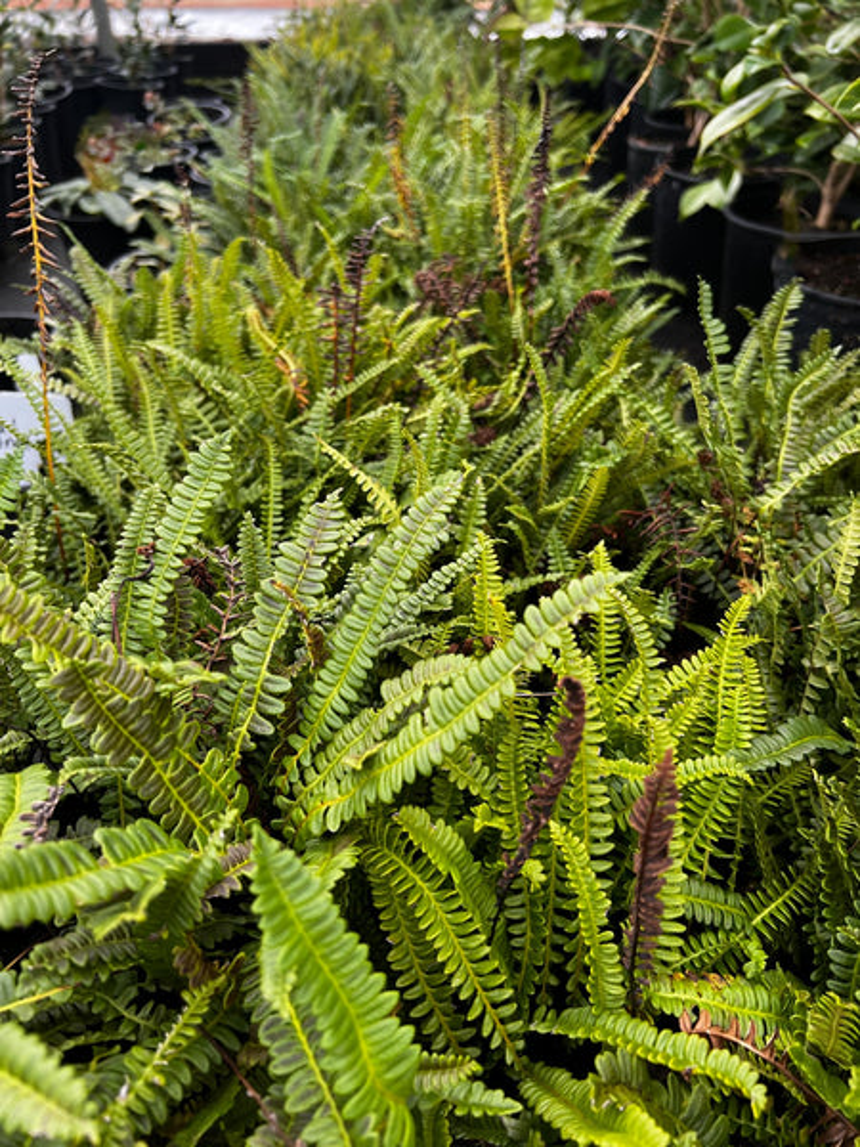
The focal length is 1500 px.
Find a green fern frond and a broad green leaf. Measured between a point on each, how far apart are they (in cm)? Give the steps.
Green fern frond: at (457, 708), depth ≈ 70.2 cm
Broad green leaf: at (744, 111), depth ≈ 130.9 cm
Offset across the image ≈ 53.3 cm
Depth offset = 130.9 - 70.2 = 60.7 cm
Distance = √(offset across the image² + depth offset²) = √(53.3² + 60.7²) = 80.8 cm
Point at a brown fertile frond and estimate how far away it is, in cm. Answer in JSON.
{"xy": [37, 253], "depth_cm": 84.9}
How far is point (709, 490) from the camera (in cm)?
98.2
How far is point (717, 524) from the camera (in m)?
0.930
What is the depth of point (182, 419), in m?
1.008
